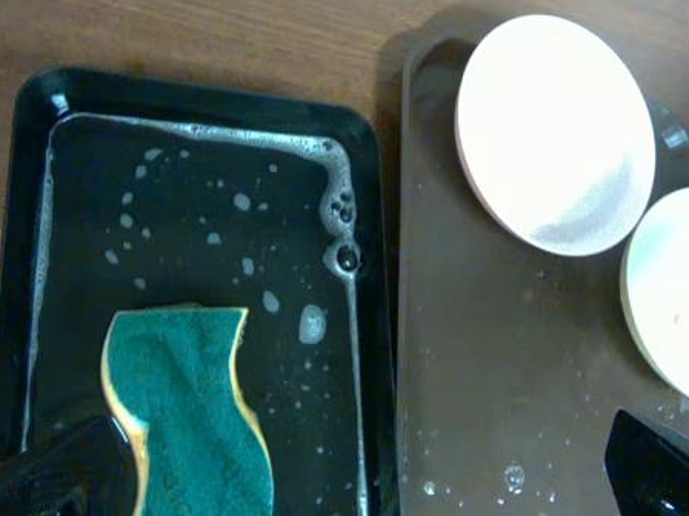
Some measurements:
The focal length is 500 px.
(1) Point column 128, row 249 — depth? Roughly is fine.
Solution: approx. 0.28 meters
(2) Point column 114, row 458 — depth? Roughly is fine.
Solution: approx. 0.10 meters
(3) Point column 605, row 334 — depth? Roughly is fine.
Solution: approx. 0.38 meters
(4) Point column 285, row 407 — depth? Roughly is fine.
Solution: approx. 0.29 meters
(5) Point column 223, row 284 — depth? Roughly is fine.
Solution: approx. 0.29 meters
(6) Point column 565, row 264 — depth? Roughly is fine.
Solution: approx. 0.38 meters
